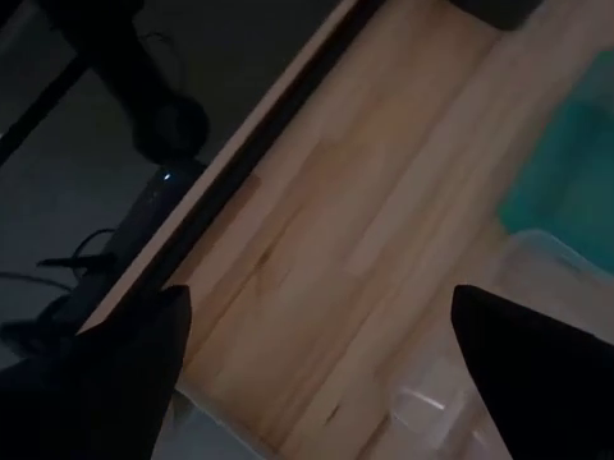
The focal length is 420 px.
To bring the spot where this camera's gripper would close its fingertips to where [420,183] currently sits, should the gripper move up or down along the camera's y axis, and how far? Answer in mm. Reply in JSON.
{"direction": "up", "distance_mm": 68}

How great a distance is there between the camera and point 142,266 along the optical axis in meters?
0.408

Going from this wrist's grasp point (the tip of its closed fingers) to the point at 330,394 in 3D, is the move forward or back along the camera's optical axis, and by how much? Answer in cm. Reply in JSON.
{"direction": "forward", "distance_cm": 27.5}

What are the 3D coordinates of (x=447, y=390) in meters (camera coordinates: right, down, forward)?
(0.128, 0.148, 0.383)

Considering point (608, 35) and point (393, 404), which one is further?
point (608, 35)

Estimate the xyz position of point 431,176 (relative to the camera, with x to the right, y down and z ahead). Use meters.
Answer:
(0.128, -0.055, 0.434)

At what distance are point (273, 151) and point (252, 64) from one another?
1.167 m

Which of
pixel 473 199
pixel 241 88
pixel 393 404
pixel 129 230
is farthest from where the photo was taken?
pixel 241 88

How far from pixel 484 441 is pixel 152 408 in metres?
0.379

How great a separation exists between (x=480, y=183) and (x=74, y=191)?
1418 mm

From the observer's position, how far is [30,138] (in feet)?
4.873

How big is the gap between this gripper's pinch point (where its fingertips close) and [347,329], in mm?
301

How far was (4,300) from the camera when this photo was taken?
134.1 centimetres

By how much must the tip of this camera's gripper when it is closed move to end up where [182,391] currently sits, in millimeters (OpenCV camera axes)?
(-113, 120, 242)

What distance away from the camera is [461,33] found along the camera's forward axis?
47.4 cm

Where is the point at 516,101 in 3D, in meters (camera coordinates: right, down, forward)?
(0.224, -0.138, 0.452)

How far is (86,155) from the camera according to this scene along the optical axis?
146.1cm

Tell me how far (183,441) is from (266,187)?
0.259 meters

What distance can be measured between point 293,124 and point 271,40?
3.964 feet

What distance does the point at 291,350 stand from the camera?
1.295 ft

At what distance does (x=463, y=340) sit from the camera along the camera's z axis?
0.104 meters

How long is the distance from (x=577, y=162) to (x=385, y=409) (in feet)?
1.032

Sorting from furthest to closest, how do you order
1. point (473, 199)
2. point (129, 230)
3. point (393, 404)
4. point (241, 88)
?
point (241, 88) > point (129, 230) > point (473, 199) > point (393, 404)

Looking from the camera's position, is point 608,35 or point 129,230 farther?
point 129,230

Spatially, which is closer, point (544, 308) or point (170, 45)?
point (544, 308)

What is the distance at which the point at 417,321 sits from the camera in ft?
1.310

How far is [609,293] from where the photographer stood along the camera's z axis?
40.1 centimetres
